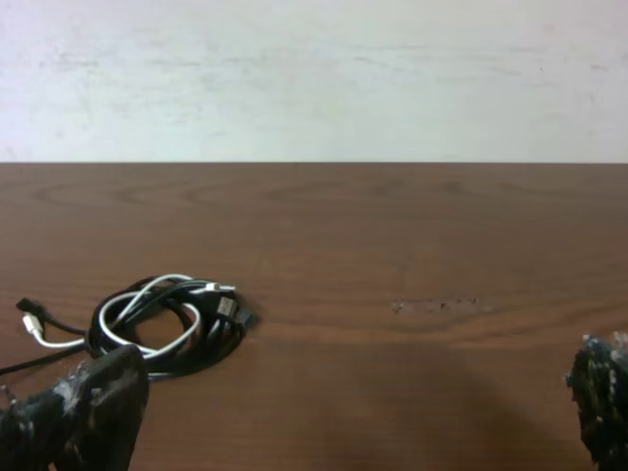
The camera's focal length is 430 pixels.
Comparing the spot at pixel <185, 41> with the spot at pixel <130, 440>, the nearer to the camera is the spot at pixel <130, 440>.
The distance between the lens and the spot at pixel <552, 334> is 31 centimeters.
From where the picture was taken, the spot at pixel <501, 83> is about 51 centimeters away.
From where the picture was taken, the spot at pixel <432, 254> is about 40 centimeters away.
